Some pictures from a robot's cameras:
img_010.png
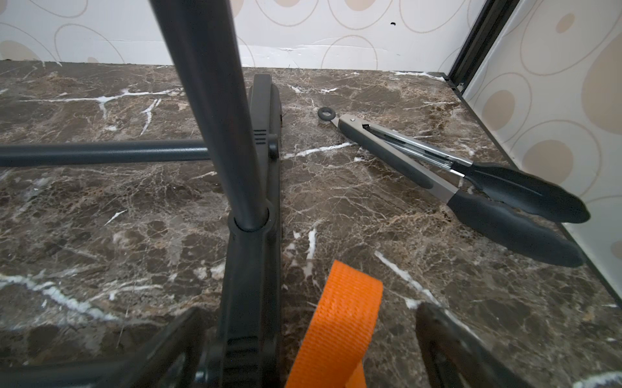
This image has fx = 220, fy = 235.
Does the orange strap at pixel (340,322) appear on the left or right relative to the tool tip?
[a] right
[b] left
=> [a] right
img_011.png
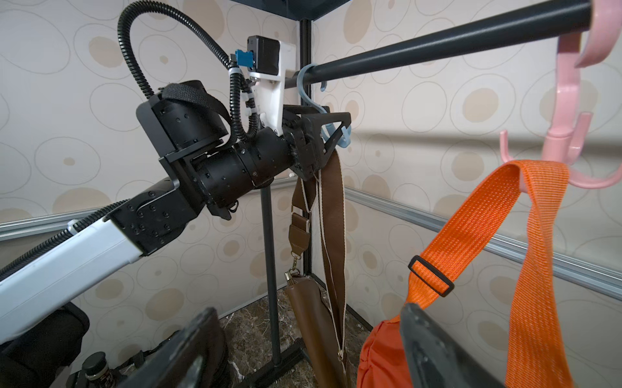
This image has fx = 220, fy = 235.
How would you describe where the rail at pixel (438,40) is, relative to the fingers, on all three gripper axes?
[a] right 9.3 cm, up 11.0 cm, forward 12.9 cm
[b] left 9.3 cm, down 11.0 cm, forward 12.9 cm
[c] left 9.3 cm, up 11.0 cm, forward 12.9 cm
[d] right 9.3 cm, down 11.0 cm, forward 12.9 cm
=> [a] right 9.3 cm, up 11.0 cm, forward 12.9 cm
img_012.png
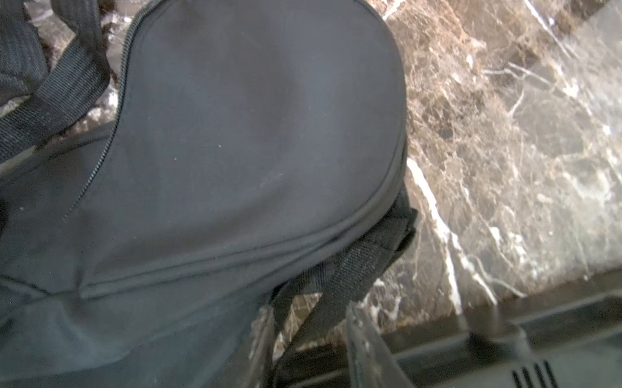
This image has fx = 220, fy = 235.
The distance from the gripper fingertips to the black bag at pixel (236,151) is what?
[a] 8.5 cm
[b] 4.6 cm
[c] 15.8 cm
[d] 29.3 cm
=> [a] 8.5 cm
